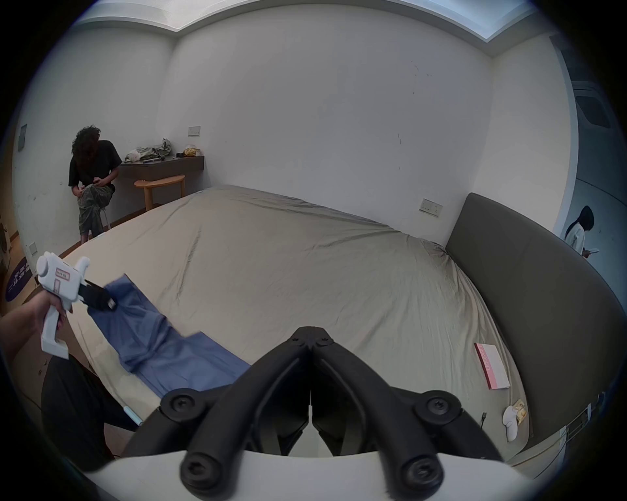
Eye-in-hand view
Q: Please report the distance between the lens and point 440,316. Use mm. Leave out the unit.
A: 581
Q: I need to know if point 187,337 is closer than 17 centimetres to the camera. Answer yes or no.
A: no
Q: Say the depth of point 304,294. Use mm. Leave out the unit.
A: 572
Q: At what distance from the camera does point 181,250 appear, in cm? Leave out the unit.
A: 60.9
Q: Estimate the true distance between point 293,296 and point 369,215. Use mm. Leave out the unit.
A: 1020
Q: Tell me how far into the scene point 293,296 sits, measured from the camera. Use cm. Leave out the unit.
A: 55.7
